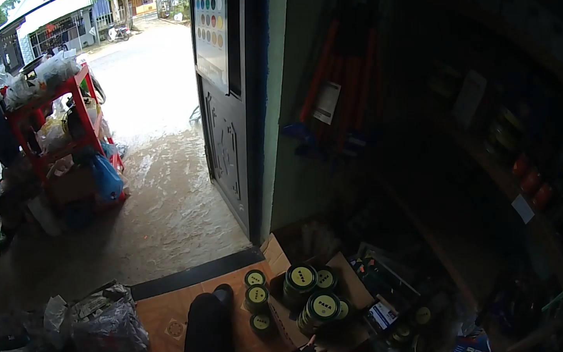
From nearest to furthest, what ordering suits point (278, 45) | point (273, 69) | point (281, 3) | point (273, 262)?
point (281, 3)
point (278, 45)
point (273, 69)
point (273, 262)

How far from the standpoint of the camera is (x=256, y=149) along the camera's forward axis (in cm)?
85.2

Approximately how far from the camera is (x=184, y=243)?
1.253m

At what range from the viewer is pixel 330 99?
0.569 m

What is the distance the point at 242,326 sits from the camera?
0.909 m

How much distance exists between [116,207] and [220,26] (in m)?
1.273

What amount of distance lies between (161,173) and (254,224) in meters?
0.953

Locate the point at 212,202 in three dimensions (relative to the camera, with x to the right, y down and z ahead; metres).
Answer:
(-0.442, 0.168, 1.493)

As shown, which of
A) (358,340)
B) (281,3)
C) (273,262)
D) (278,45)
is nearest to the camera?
(281,3)

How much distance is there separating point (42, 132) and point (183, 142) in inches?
47.20

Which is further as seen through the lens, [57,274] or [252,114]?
[57,274]

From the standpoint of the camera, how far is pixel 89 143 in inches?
41.00

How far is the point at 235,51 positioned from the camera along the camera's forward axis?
2.151 ft

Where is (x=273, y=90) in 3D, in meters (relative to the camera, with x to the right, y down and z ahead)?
(-0.019, -0.237, 0.636)

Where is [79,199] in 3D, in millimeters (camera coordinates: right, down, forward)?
(-1296, 115, 1141)

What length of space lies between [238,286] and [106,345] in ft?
2.276

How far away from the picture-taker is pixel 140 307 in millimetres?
905

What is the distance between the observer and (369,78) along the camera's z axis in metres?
0.577

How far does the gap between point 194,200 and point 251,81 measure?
1.030 meters

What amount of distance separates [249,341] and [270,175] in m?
0.738

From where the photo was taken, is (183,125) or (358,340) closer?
(358,340)

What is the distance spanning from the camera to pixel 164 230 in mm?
1301

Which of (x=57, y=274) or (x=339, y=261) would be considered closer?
(x=339, y=261)
